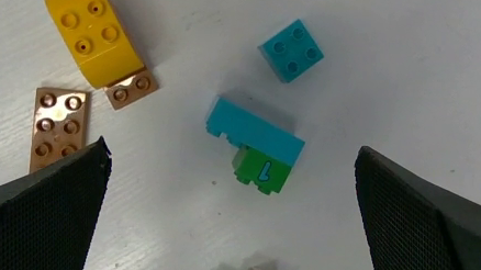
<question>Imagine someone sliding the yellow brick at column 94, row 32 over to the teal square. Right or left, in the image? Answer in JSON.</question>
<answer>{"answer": "right"}</answer>
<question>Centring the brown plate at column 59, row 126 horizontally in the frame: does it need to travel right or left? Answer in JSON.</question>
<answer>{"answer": "right"}</answer>
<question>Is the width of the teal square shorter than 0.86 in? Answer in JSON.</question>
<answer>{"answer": false}</answer>
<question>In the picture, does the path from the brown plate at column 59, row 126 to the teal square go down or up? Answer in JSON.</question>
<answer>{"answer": "up"}</answer>
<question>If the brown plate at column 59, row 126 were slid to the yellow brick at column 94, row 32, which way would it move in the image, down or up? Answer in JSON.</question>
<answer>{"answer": "up"}</answer>
